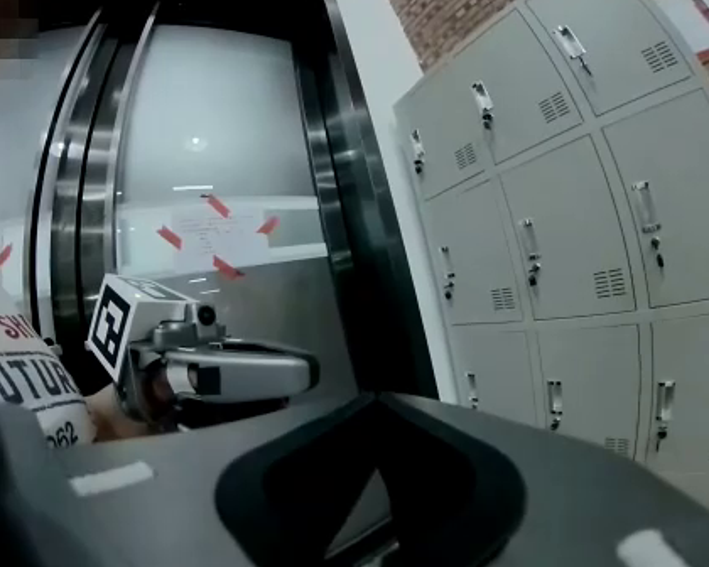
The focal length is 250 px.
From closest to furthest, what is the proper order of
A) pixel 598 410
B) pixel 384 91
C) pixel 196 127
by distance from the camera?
1. pixel 598 410
2. pixel 196 127
3. pixel 384 91

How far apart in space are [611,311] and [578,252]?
163 mm

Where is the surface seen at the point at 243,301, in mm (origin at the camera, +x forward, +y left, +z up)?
(783, 347, -57)

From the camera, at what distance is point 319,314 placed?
0.90 meters

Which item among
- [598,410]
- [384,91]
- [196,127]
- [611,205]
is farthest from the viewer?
[384,91]

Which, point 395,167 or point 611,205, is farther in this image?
point 395,167

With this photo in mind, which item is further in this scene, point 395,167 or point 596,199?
point 395,167

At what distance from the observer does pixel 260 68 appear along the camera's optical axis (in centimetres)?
90.8

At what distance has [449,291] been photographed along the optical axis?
32.80 inches

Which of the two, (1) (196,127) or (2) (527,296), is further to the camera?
(1) (196,127)

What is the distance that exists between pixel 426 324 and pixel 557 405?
0.48 m

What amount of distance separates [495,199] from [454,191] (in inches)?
5.88

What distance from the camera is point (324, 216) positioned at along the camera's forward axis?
954 millimetres

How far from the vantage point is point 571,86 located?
37.6 cm

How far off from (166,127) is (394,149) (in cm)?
84.4

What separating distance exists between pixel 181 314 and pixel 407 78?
56.66 inches

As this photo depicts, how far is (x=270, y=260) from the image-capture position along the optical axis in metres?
0.84

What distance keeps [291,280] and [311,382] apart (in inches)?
28.75

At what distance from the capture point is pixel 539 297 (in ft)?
1.87

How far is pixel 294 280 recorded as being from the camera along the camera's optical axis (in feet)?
2.87

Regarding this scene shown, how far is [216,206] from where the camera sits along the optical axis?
0.78 metres

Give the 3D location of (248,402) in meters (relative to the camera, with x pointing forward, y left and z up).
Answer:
(0.166, 0.074, -0.082)

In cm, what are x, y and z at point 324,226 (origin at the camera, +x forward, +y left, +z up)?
(95.2, 11.4, 21.3)
